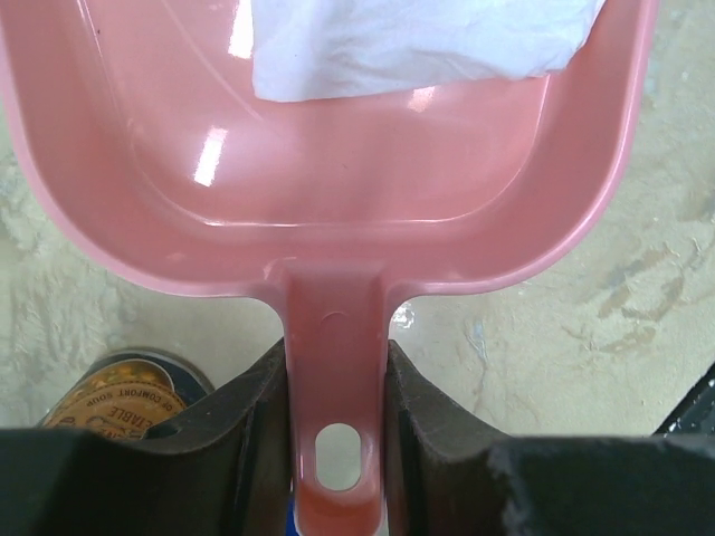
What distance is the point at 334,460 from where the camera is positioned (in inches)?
8.22

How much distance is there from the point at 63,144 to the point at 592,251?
19.8cm

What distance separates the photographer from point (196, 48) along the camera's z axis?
115 mm

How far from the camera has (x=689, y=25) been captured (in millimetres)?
156

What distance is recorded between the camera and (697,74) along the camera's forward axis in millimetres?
163

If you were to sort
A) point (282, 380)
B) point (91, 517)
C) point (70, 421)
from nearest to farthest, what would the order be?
1. point (91, 517)
2. point (282, 380)
3. point (70, 421)

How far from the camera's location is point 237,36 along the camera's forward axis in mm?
114

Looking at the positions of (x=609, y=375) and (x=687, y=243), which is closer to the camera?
(x=687, y=243)

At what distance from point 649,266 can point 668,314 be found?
30mm

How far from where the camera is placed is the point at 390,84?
0.118 metres

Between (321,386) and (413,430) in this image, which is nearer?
(413,430)

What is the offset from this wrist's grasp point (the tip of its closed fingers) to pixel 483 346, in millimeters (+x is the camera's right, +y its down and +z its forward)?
(68, 13, 70)

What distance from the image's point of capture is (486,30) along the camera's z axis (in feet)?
0.373

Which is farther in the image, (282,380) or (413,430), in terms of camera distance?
(282,380)

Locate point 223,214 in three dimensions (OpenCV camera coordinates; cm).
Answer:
(-4.1, -1.7, 12.7)

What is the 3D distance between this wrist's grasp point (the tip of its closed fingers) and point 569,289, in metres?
0.119

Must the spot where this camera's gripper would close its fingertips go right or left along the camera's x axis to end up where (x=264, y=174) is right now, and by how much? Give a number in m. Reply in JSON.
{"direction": "left", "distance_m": 0.020}

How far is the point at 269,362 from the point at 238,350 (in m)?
0.119

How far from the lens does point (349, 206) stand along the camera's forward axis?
12.5 cm

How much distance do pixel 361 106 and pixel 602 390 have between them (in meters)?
0.198

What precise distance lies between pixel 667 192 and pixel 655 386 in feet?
0.349

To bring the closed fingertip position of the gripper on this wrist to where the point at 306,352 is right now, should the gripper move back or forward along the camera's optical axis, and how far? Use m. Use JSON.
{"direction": "back", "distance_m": 0.035}

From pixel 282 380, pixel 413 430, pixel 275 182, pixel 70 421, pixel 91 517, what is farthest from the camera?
pixel 70 421

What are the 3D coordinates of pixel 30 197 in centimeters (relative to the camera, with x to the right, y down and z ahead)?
(-14.8, -3.3, 19.1)

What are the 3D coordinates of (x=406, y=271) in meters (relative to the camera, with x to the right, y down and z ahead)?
(0.010, 0.000, 0.107)

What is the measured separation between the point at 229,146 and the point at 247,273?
3.9 centimetres

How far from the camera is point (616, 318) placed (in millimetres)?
209
